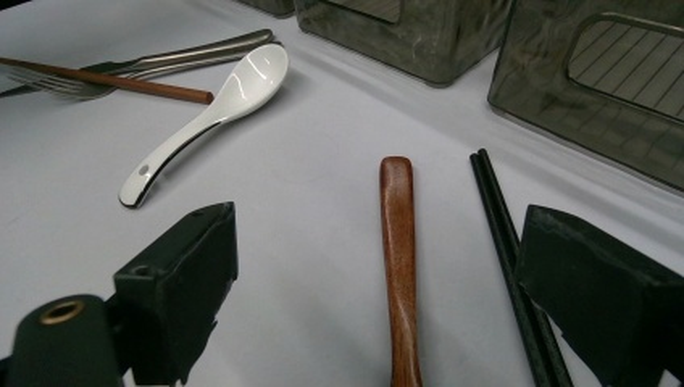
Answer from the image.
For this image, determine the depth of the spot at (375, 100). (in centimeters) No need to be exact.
22 cm.
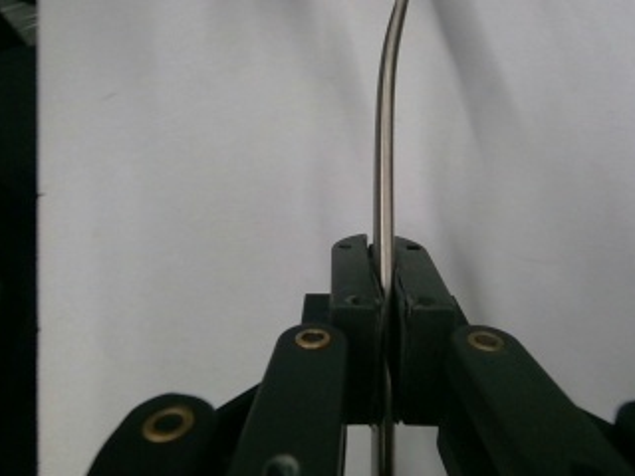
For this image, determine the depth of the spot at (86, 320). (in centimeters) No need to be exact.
14 cm.
